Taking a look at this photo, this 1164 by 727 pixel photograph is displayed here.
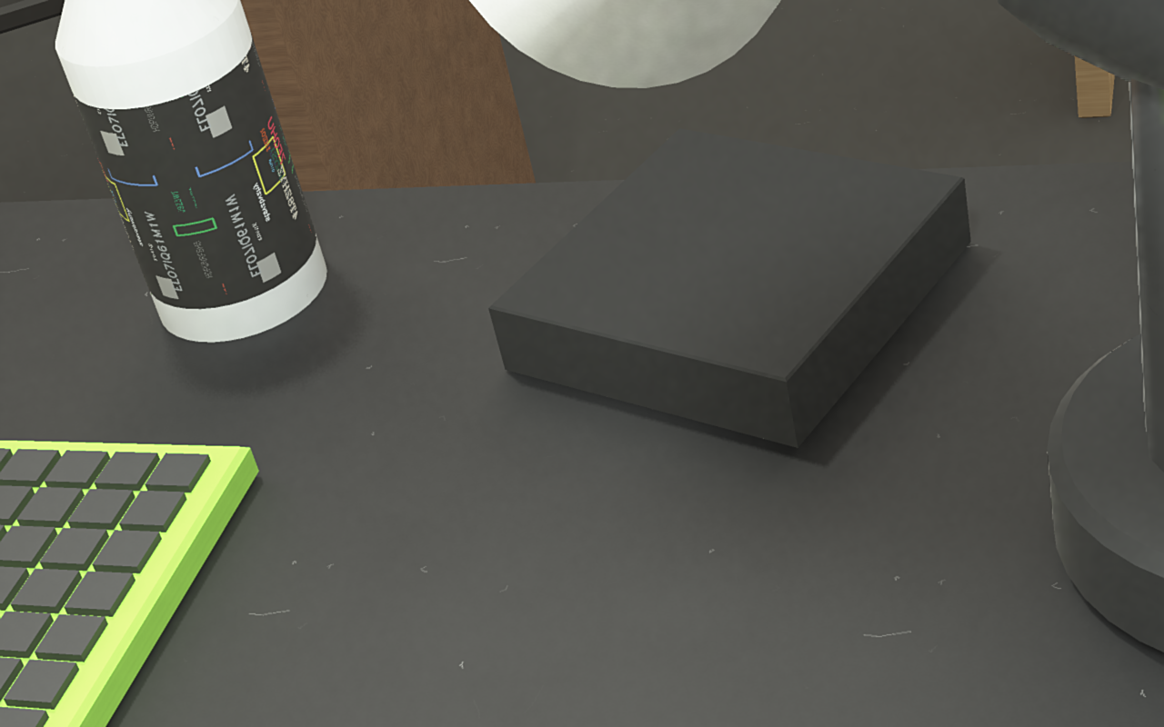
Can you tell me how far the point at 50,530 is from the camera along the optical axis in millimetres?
652

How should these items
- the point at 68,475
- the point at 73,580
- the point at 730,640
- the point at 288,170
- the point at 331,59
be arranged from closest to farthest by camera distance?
the point at 730,640 → the point at 73,580 → the point at 68,475 → the point at 288,170 → the point at 331,59

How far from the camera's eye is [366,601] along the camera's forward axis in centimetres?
62.0

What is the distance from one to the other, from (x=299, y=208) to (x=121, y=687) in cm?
21.6

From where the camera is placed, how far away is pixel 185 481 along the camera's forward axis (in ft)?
2.163

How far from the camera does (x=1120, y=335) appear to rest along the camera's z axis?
65.2 centimetres

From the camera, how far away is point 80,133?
10.073ft

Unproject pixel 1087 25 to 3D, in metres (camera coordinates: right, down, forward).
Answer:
(0.116, -0.078, 0.471)

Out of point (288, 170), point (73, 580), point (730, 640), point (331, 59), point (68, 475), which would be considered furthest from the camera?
point (331, 59)

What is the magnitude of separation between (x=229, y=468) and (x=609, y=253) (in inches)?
5.77

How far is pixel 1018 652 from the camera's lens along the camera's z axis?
1.807 feet

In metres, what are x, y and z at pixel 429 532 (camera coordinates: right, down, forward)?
(-0.048, 0.053, 0.641)

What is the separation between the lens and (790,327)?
0.643m

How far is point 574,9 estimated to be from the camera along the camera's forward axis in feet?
1.235

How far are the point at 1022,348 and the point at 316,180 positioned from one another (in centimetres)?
127.4

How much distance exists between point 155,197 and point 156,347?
67 mm

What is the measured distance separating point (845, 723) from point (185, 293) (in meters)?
0.317

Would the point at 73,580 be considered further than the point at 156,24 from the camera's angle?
No

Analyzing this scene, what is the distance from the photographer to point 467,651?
1.948 ft

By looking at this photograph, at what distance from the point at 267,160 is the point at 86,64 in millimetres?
73

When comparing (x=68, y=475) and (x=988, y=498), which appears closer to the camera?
(x=988, y=498)

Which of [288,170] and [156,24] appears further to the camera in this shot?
[288,170]

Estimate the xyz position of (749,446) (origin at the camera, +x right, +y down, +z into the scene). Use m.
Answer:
(0.053, 0.026, 0.644)
